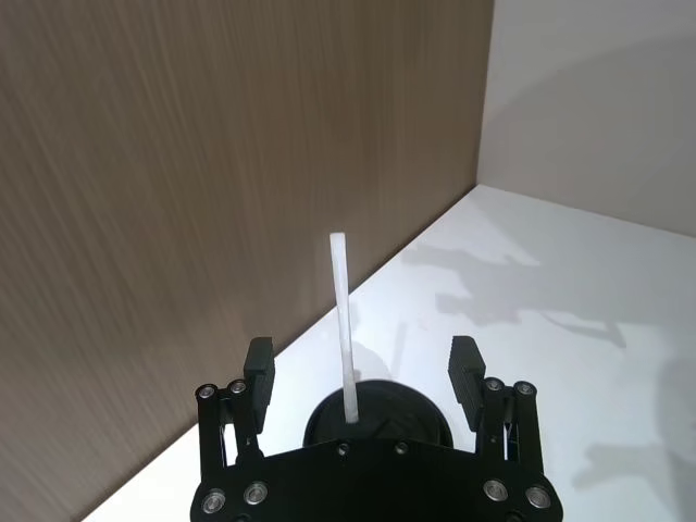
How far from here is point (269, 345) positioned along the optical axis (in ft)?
0.582

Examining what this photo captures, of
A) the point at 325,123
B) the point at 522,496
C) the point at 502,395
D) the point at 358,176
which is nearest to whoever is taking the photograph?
the point at 522,496

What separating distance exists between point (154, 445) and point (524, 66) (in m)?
0.628

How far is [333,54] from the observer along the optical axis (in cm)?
37.0

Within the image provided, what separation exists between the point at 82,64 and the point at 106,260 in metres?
0.116

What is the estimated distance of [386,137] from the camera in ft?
1.566

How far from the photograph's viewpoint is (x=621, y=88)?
529 mm

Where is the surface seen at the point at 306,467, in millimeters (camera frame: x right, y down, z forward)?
(-12, 62, 130)

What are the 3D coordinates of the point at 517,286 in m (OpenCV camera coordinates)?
(0.204, 0.028, 0.513)

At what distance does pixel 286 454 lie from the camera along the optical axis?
134 mm

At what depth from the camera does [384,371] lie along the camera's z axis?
424 mm

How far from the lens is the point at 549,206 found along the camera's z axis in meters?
0.660

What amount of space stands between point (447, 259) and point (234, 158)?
334mm

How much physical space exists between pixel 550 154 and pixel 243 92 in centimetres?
49.0

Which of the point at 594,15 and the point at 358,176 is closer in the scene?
the point at 358,176

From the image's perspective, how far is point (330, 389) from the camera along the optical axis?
0.411m

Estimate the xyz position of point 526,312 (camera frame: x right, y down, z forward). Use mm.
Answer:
(201, 55, 475)

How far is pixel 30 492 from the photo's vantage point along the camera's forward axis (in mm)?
289

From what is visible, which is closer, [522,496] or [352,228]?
[522,496]

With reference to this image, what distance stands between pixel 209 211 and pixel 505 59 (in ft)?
1.592

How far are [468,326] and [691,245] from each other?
1.144 ft

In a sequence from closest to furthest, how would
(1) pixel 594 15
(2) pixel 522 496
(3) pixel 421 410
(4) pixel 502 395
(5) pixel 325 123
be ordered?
(2) pixel 522 496
(4) pixel 502 395
(3) pixel 421 410
(5) pixel 325 123
(1) pixel 594 15
